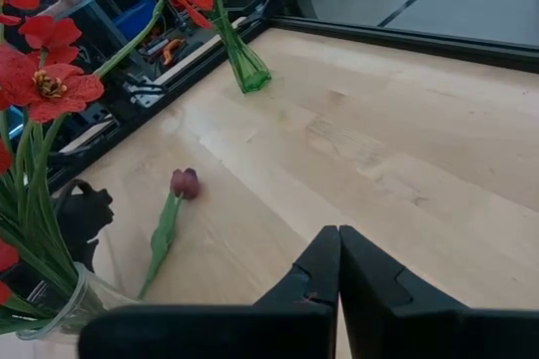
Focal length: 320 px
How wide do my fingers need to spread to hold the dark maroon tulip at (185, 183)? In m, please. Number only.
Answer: 0.037
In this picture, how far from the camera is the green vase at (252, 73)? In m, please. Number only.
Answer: 0.555
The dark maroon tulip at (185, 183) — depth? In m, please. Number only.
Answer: 0.427
